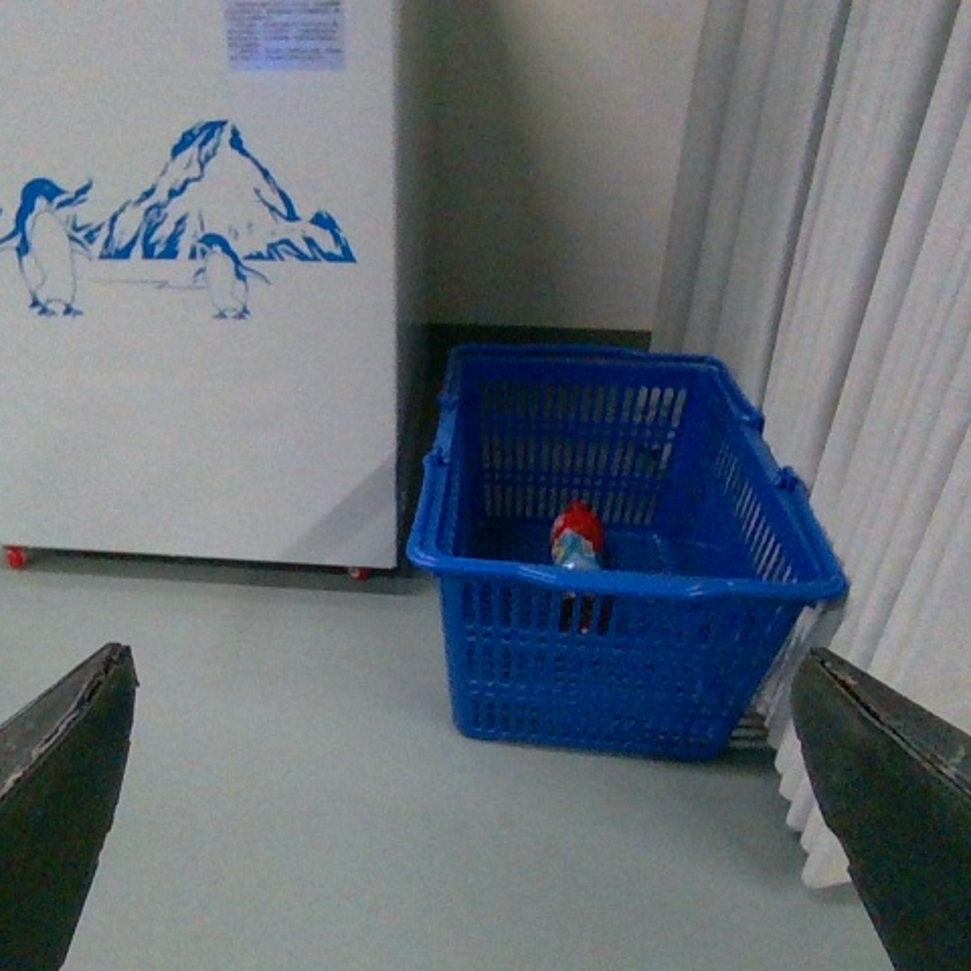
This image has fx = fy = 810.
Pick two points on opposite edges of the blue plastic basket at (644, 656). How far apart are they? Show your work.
True size ≈ 33.0 cm
Edge pixels: (412, 530), (843, 572)
Size in the image = sqrt((843 - 412)^2 + (572 - 530)^2) = 433 px
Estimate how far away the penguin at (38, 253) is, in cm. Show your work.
True size ≈ 12.5 cm
Edge pixels: (35, 310), (42, 178)
Size in the image = sqrt((42 - 35)^2 + (310 - 178)^2) = 132 px
Depth = focal length * true size / size in the image = 810 * 12.5 / 132 = 76.7 cm
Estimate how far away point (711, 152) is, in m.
1.019
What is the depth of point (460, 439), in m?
0.865
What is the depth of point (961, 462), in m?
0.479
